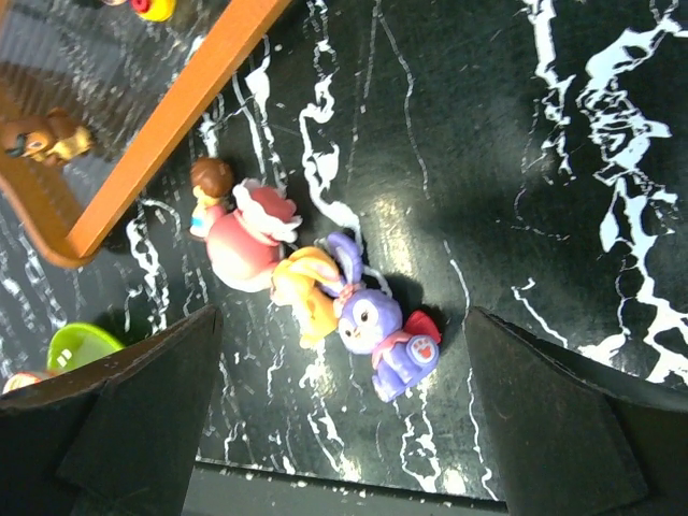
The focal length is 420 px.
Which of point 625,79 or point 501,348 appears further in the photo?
point 625,79

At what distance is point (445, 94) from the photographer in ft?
0.63

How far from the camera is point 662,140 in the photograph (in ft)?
0.52

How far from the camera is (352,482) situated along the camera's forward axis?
0.28m

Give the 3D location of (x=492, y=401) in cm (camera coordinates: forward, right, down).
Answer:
(12.0, 4.2, 4.0)

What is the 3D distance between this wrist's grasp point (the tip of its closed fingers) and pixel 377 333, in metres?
0.06

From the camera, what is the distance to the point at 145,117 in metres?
0.28

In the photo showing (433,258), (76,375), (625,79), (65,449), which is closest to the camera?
(65,449)

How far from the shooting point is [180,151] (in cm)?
27.4

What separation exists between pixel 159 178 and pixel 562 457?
28.6 cm

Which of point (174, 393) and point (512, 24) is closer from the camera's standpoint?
point (174, 393)

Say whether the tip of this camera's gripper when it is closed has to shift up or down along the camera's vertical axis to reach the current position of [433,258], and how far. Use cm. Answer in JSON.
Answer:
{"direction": "up", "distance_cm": 2.1}

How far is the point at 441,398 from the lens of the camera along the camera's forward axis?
0.756 ft

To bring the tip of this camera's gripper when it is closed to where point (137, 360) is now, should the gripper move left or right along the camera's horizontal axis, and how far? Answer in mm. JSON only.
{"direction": "left", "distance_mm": 47}

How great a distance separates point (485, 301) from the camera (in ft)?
0.68

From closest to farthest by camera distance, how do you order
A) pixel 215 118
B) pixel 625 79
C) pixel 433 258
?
pixel 625 79 < pixel 433 258 < pixel 215 118

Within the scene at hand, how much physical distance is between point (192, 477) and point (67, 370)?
0.510 feet

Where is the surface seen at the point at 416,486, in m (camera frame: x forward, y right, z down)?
(0.253, 0.041, 0.135)

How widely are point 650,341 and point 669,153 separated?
0.08 metres

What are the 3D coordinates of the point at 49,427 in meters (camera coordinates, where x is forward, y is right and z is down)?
(0.063, -0.045, 0.025)

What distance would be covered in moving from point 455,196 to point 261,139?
11.6 centimetres

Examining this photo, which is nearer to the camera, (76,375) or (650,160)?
(76,375)

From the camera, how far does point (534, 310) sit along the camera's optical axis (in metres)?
0.20

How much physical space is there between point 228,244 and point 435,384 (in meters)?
0.14

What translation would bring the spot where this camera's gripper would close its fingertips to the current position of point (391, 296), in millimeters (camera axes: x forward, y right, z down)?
(80, 25, -1)

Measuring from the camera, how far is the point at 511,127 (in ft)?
0.60

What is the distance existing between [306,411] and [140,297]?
0.532 ft
